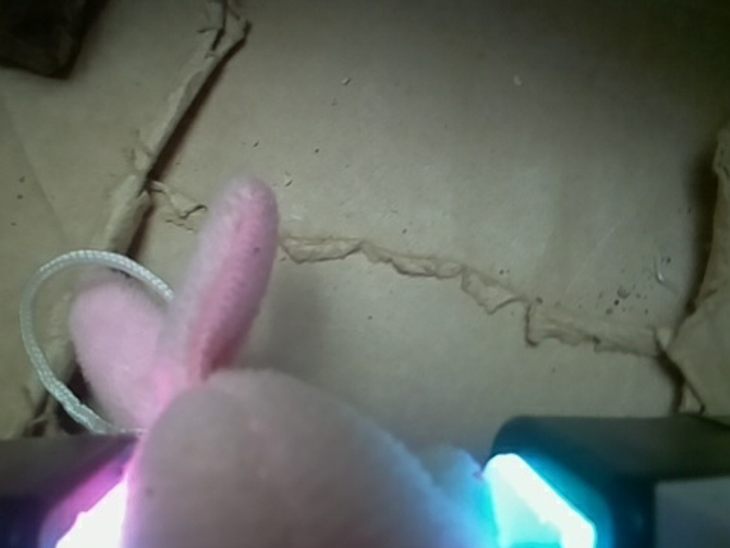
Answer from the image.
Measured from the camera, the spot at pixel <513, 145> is 102 millimeters away.
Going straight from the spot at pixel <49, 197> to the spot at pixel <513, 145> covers 98 millimeters.
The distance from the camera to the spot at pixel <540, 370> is 94 millimeters.
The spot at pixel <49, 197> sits 101 millimeters from the camera.
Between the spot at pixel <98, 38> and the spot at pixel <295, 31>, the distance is 47 millimeters.
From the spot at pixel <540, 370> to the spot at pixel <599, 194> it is 36 millimeters.
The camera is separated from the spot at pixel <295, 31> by 109 millimeters.
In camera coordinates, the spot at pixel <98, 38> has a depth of 109 millimeters.
